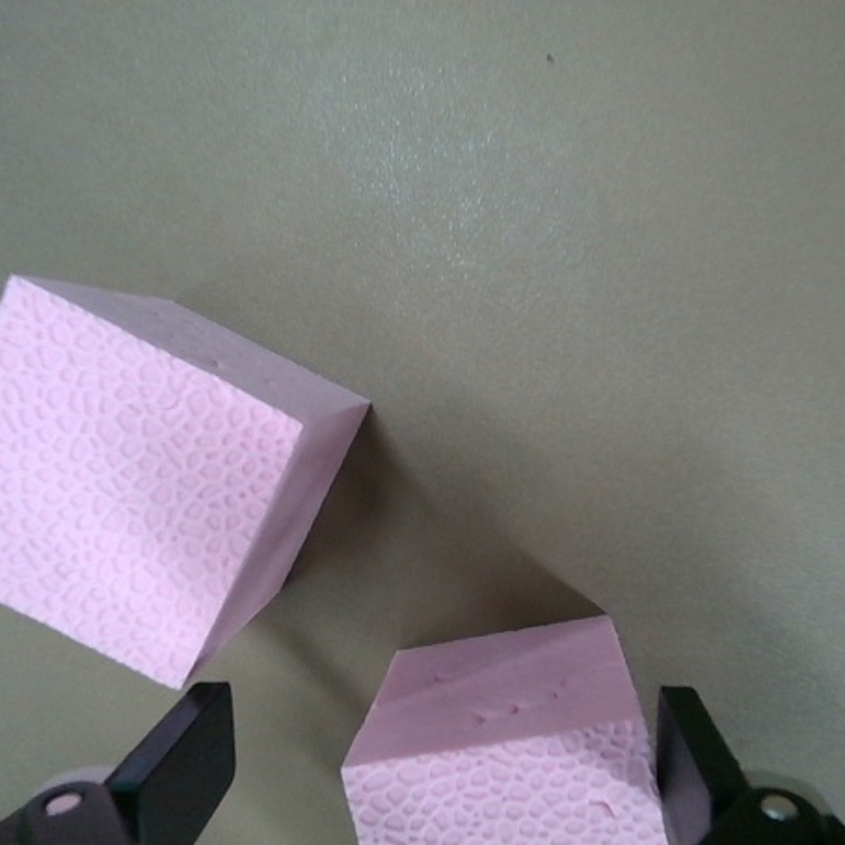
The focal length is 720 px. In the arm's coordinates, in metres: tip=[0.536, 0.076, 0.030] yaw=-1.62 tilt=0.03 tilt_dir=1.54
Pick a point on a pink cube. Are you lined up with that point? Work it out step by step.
Pink cube: pixel (497, 773)
Going straight down, the gripper lands at: (444, 727)
Gap right in the picture ~ 0.013 m
Gap up in the picture ~ 0.004 m
Picture right, in the arm's axes = (cos(yaw), sin(yaw)) = (cos(-1.62), sin(-1.62)) = (-0.049, -0.999)
Picture up, in the arm's axes = (-sin(yaw), cos(yaw)) = (0.999, -0.049)
Move = gap right * picture right + gap up * picture up = 0.013 * (-0.049, -0.999) + 0.004 * (0.999, -0.049) = (0.003, -0.013) m
Target = tip + move = (0.536, 0.076) + (0.003, -0.013) = (0.539, 0.063) m
Length of the move = sqrt(0.003**2 + (-0.013)**2) = 0.013 m
Lined up (within 0.02 m)? 0.013 < 0.02, so yes
